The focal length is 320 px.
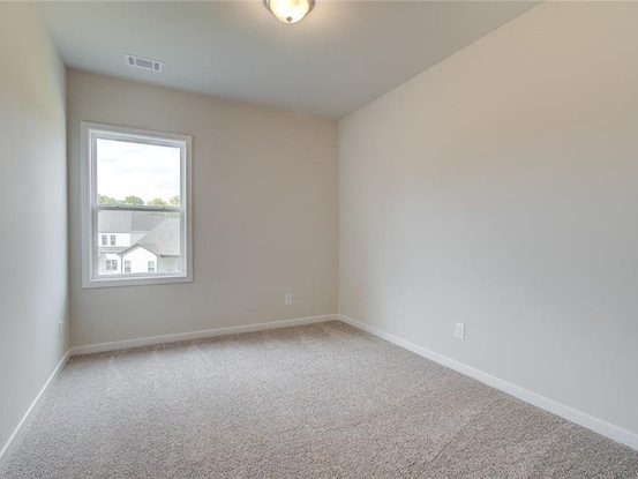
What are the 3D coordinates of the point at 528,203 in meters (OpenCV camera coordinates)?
(1.45, -0.25, 2.28)

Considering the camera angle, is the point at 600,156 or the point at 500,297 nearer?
the point at 600,156

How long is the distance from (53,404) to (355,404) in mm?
2032

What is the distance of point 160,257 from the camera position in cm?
344

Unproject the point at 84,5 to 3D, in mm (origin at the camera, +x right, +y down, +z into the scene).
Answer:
(-1569, -1568, 2140)

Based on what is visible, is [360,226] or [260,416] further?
[360,226]

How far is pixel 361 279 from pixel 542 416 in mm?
2177

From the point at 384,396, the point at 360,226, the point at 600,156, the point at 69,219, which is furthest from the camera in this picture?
the point at 360,226

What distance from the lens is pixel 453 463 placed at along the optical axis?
165 centimetres

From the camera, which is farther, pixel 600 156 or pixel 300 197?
pixel 300 197

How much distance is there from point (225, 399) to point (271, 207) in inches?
89.4

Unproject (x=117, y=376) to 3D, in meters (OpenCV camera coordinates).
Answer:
(-1.63, 1.11, 2.58)

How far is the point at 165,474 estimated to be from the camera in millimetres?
1533

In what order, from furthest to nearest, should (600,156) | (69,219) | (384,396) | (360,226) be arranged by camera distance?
1. (360,226)
2. (69,219)
3. (384,396)
4. (600,156)

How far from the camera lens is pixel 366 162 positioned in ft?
12.7

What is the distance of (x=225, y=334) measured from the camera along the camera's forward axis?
3676 millimetres

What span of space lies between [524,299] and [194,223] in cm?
310

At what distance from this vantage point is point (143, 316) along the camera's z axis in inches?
129

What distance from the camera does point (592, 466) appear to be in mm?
1653

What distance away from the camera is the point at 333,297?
4.38m

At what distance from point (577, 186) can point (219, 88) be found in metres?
3.18

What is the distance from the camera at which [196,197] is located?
351 centimetres

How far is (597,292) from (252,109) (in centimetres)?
357
